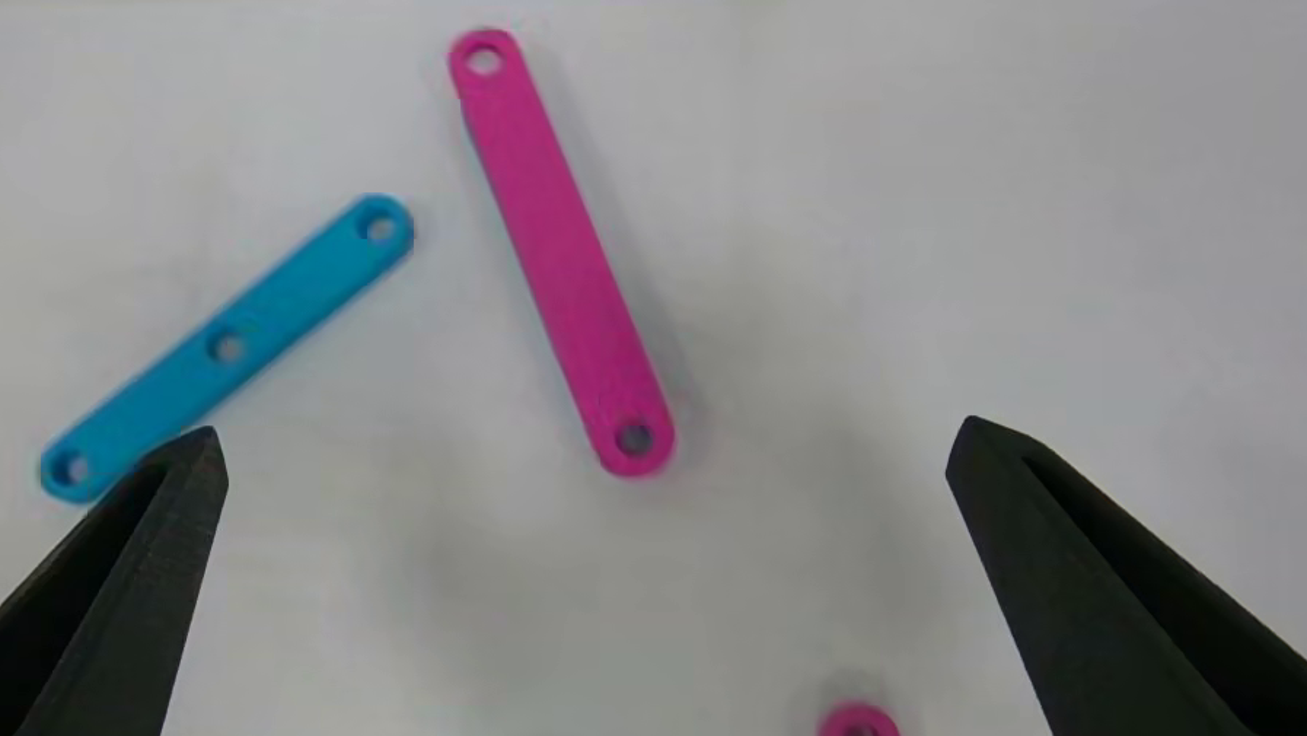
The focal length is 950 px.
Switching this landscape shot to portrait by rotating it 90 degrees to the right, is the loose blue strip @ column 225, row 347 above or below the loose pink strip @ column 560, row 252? above
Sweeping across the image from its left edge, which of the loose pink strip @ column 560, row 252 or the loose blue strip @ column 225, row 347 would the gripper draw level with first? the loose blue strip
